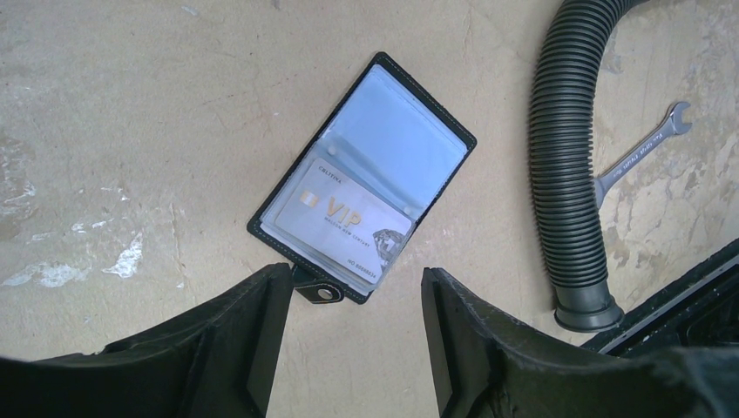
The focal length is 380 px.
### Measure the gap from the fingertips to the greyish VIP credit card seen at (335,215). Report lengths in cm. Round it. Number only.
12

